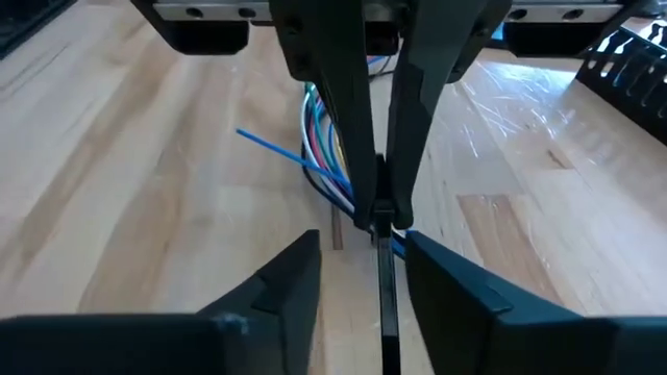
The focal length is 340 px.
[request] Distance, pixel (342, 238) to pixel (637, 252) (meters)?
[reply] 0.153
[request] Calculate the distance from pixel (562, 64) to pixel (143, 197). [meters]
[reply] 0.367
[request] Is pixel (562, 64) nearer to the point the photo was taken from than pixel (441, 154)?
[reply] No
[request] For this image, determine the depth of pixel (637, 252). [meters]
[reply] 0.173
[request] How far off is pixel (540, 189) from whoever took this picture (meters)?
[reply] 0.201
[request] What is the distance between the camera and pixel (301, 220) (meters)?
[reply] 0.175
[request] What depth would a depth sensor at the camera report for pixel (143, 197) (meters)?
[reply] 0.179
